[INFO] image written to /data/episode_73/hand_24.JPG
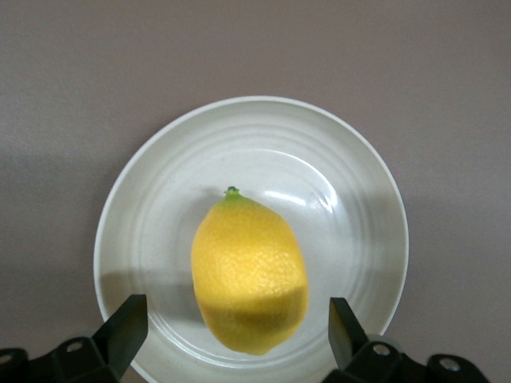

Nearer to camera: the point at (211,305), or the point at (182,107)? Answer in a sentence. Of the point at (211,305) and the point at (182,107), the camera is closer to the point at (211,305).
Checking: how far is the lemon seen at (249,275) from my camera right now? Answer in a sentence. In this image, the depth of the lemon seen at (249,275) is roughly 0.148m.
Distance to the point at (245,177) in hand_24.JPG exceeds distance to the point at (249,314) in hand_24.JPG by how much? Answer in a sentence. The extra depth of the point at (245,177) in hand_24.JPG over the point at (249,314) in hand_24.JPG is 0.052m.
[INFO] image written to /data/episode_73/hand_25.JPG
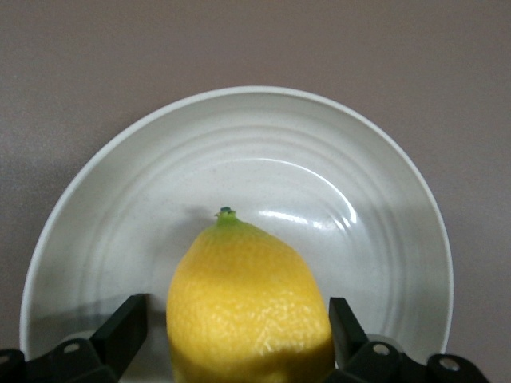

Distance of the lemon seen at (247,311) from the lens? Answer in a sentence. The distance between the lens and the lemon seen at (247,311) is 0.100m.
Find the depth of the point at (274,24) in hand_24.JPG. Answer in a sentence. From the lens, the point at (274,24) in hand_24.JPG is about 0.207m away.
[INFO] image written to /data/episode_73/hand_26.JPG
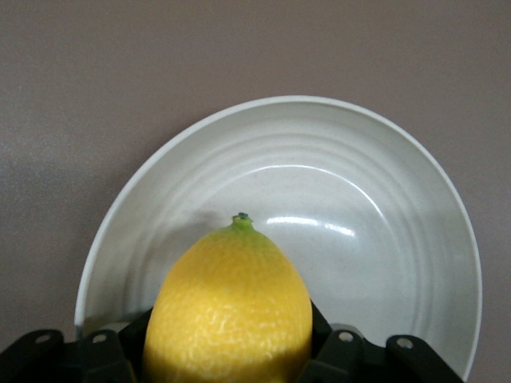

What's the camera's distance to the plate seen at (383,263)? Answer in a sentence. The range from the camera to the plate seen at (383,263) is 0.168m.
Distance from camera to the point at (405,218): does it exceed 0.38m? no
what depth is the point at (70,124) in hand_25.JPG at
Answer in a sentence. The depth of the point at (70,124) in hand_25.JPG is 0.140m.
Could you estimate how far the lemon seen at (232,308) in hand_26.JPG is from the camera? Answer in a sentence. The distance between the lens and the lemon seen at (232,308) in hand_26.JPG is 0.093m.
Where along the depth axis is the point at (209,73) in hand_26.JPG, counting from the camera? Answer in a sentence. The distance from the camera to the point at (209,73) in hand_26.JPG is 0.154m.
